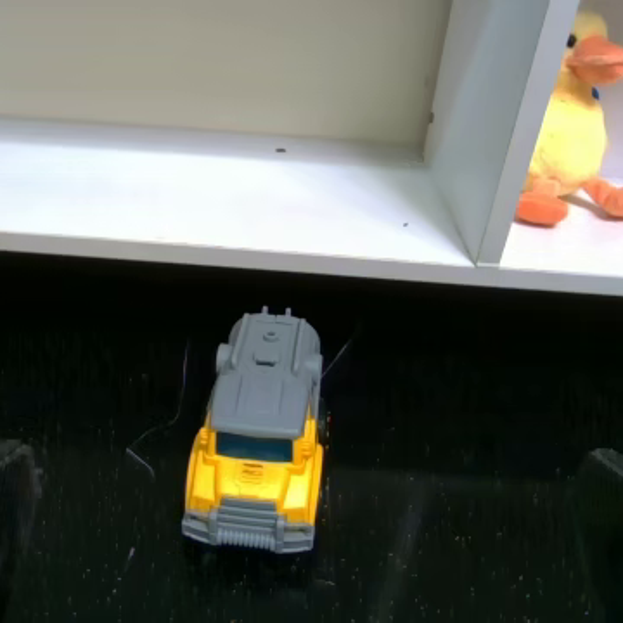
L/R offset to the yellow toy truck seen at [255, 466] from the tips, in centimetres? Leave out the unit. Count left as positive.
1.4

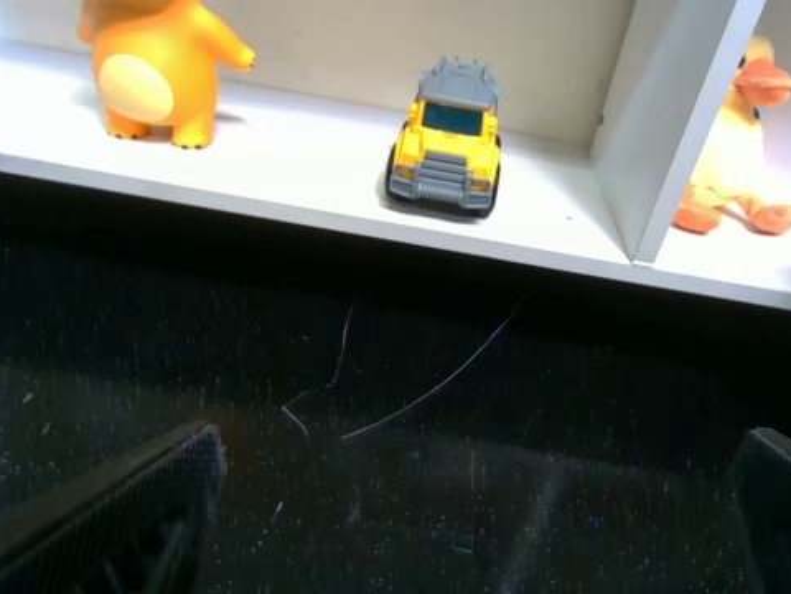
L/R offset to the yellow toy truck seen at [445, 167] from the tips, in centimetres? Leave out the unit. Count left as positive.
1.4

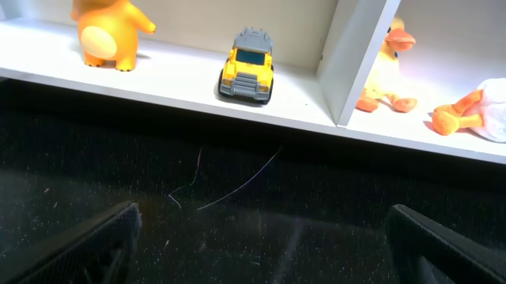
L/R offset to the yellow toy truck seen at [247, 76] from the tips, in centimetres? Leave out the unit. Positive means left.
1.5

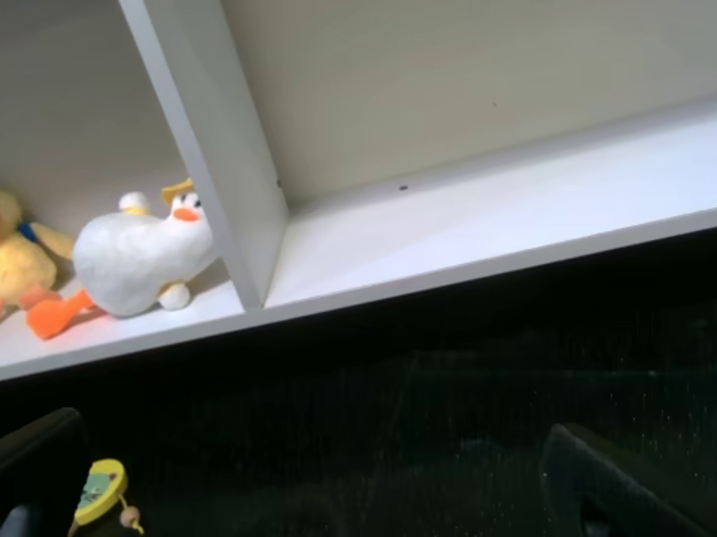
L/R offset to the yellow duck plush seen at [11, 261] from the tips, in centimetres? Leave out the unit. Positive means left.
27.9

